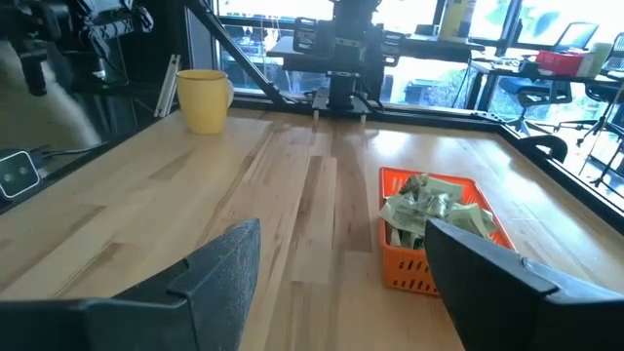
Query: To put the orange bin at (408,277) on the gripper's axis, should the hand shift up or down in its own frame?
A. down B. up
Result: A. down
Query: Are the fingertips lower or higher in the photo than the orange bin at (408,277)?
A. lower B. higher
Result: B. higher
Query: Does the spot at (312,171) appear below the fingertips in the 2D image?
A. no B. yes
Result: A. no
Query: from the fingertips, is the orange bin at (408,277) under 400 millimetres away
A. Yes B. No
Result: A. Yes
